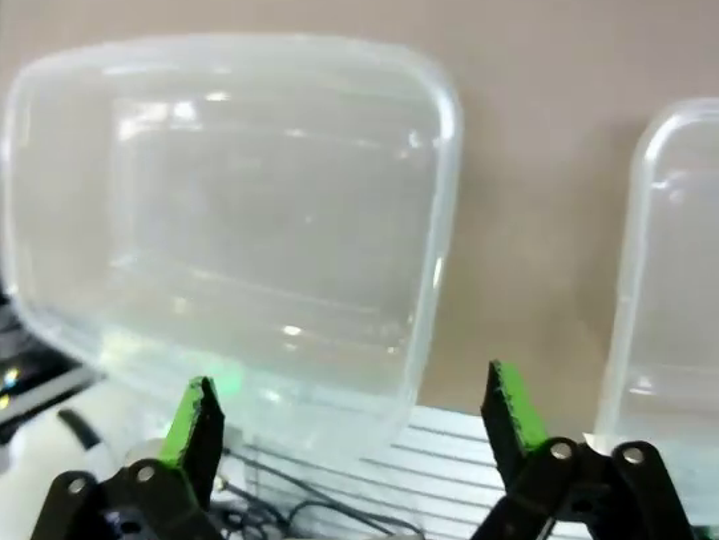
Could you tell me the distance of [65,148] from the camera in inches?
15.84

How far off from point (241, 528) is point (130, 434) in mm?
240

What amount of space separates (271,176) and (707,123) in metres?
0.292

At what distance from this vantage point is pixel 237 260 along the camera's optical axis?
1.168 feet

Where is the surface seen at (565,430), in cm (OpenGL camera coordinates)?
(14.2, -11.0, -30.0)

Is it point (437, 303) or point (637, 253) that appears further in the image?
point (437, 303)

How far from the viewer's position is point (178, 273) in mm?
379

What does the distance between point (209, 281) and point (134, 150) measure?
0.430 ft

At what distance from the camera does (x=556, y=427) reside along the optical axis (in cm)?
30.1

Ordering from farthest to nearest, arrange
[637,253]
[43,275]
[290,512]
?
[290,512] > [43,275] > [637,253]

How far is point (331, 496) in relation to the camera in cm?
56.2

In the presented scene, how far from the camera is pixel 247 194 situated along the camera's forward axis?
1.119 ft

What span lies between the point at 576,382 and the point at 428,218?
5.72 inches

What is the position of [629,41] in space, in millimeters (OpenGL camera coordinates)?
(162, 135, -234)

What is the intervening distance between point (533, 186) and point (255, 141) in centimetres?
19.1

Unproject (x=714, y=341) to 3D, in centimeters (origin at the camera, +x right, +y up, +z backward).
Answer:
(23.2, -4.6, -25.2)

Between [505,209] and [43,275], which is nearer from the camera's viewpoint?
[505,209]

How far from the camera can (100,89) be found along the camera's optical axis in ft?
1.223

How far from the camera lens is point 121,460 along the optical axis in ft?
1.496

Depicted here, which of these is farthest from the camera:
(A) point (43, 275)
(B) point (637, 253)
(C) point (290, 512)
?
(C) point (290, 512)

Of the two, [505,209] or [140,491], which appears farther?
[505,209]

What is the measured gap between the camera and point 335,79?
0.986 feet

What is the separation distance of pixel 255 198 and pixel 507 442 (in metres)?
0.270
